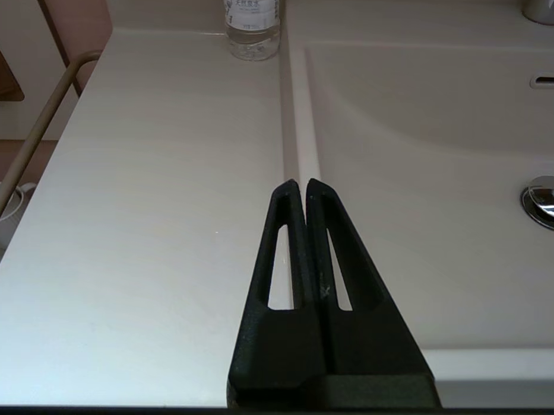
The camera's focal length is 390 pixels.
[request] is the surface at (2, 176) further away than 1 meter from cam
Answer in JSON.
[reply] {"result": false}
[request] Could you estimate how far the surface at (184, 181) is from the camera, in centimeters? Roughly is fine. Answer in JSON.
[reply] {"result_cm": 35}
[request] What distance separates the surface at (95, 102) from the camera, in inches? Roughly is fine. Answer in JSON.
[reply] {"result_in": 16}
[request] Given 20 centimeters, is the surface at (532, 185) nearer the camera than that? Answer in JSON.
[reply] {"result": false}
